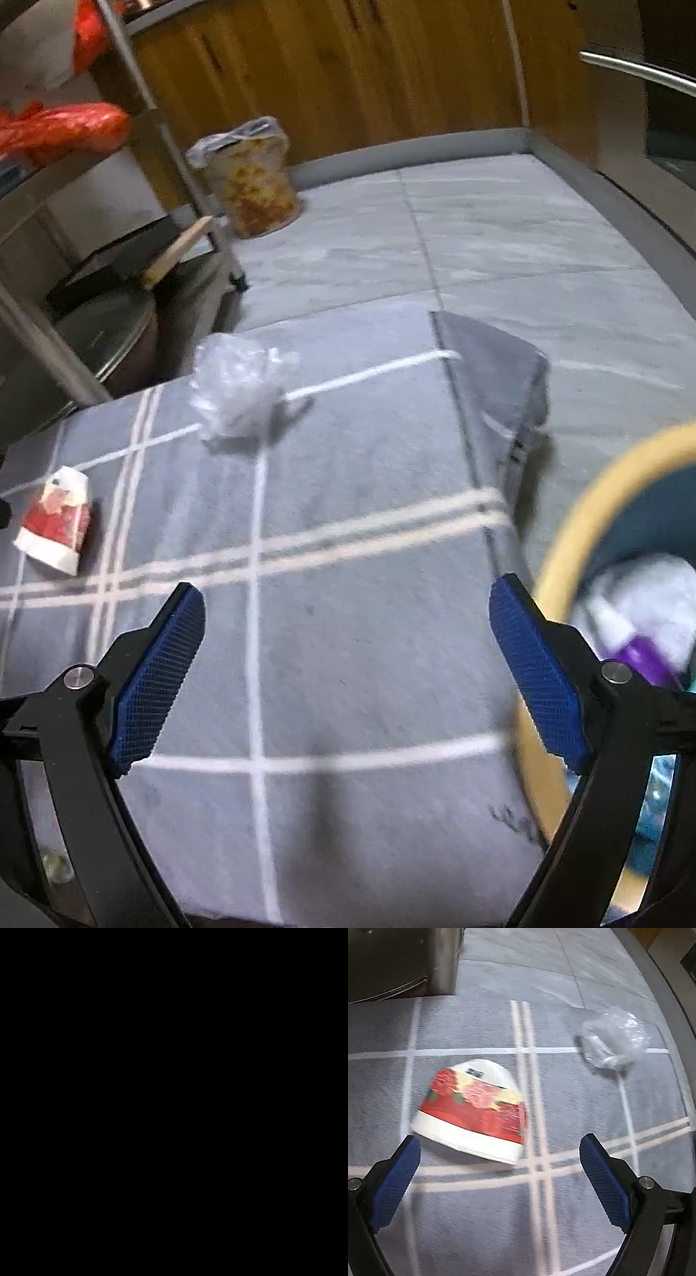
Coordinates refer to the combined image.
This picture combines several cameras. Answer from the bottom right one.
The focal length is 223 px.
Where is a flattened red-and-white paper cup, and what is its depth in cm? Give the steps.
Location: (473, 1115)
Edges: (428, 1088), (526, 1125)
Size in the image = sqrt((526 - 428)^2 + (1125 - 1088)^2) = 105 px
Real size ≈ 8.7 cm
Distance from the camera = focal length * real size / size in the image = 223 * 8.7 / 105 = 18.5 cm
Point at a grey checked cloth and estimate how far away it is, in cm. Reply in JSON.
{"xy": [464, 1221], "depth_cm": 16.3}
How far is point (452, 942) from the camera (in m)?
0.19
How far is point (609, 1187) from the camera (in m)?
0.07
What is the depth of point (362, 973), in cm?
25.1
